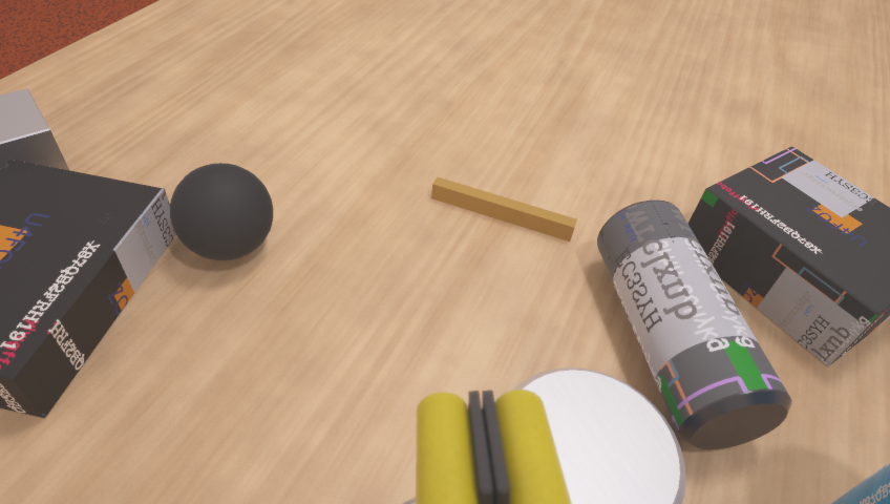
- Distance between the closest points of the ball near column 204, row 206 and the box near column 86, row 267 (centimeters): 0.7
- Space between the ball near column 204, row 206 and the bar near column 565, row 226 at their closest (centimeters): 10.6
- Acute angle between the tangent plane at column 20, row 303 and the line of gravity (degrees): 90
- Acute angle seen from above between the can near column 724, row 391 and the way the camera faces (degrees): 13
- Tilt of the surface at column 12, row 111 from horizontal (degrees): 0
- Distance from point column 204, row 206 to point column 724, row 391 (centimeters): 27.4
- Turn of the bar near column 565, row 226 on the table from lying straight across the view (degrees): 21
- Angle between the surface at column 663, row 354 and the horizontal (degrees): 72
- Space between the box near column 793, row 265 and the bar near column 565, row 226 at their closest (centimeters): 7.0
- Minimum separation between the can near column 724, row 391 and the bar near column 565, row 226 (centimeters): 2.0
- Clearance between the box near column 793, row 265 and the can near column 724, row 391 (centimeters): 1.8
